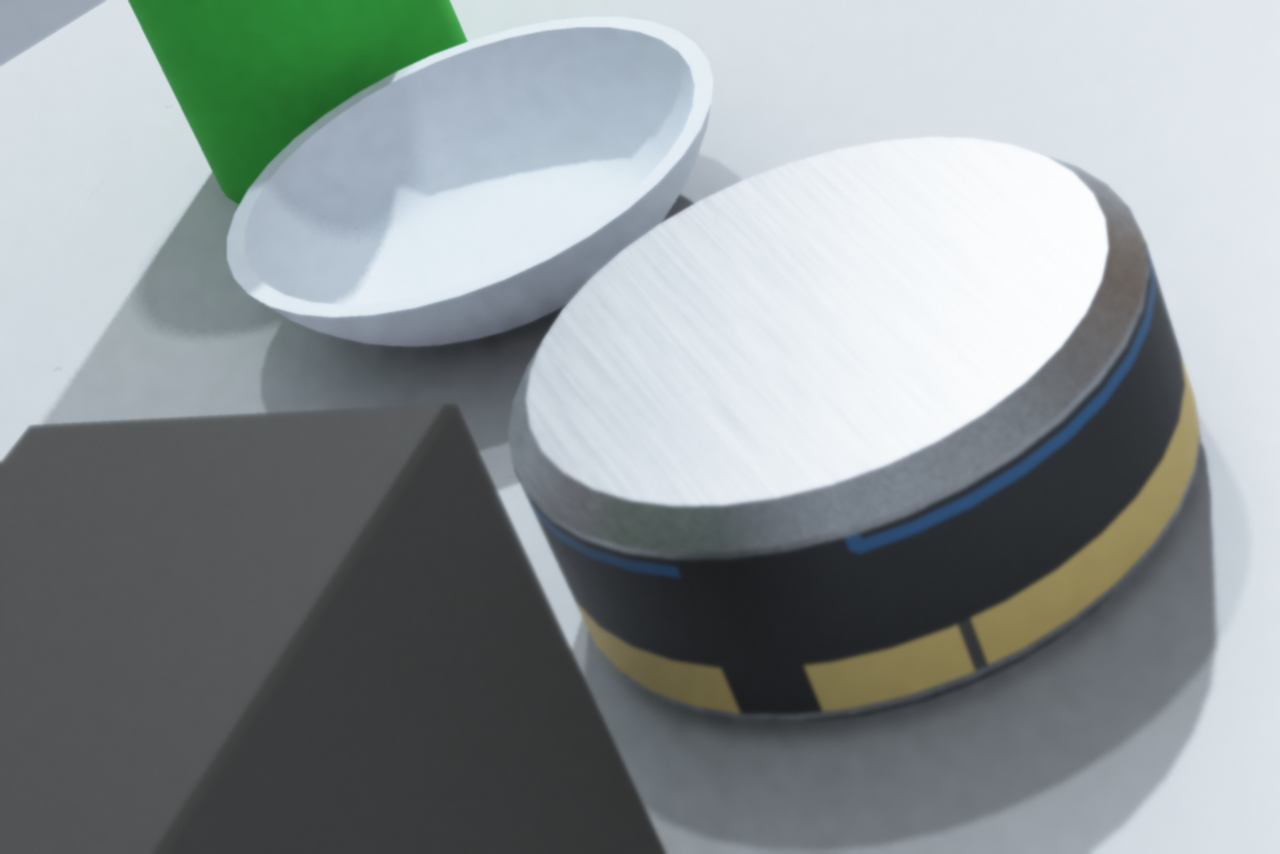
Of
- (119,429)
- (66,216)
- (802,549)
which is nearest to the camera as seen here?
(119,429)

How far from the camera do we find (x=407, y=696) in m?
0.33

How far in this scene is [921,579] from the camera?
1.268 ft

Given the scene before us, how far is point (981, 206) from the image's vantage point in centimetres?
42.1

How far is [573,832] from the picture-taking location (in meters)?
0.36

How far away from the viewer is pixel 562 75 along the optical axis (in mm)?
541

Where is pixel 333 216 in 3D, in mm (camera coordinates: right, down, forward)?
(-50, -34, 536)

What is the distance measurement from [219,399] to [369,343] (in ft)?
0.11

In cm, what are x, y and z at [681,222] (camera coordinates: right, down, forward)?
(0.6, -2.8, 44.4)

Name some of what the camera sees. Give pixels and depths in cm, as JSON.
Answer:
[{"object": "bowl", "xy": [476, 183], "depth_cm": 54.1}]

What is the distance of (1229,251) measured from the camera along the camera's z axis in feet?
1.50

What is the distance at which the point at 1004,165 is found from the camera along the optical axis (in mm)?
427

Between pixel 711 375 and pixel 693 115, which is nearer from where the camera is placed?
pixel 711 375

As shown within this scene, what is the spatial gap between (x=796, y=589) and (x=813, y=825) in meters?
0.03

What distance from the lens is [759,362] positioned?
0.41 meters

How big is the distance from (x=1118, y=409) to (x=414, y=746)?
0.11 meters

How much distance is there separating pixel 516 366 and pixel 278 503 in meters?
0.16

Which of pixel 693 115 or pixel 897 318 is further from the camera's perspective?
pixel 693 115
